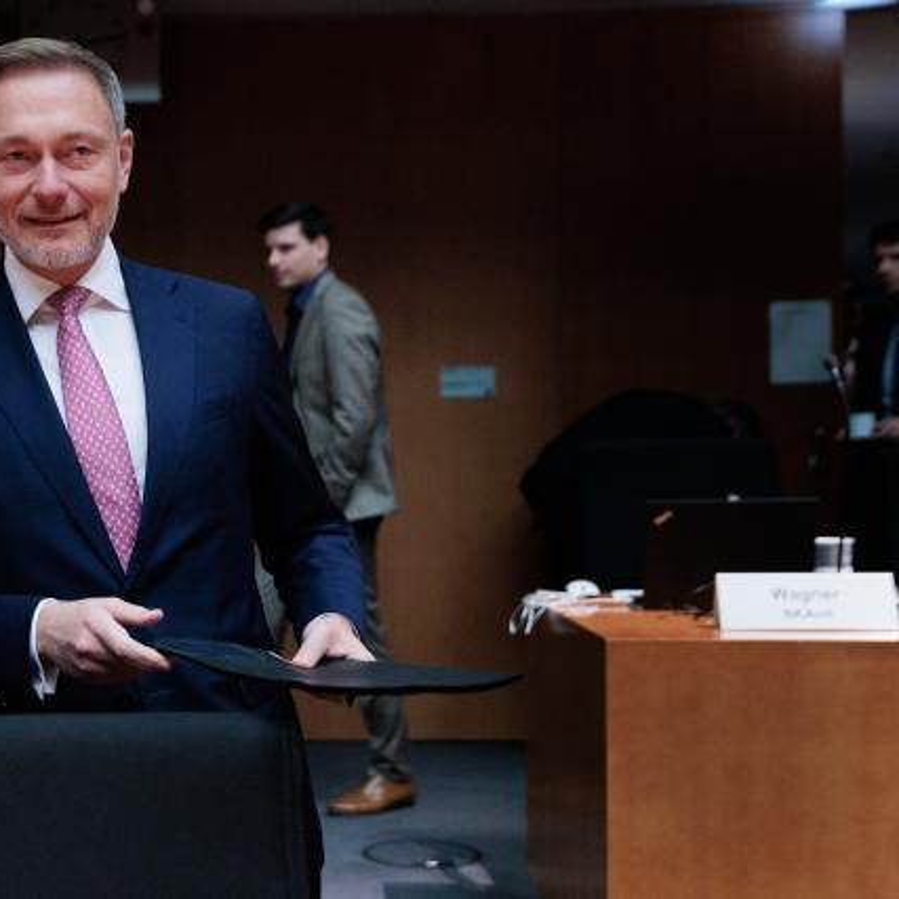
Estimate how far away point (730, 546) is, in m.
3.18
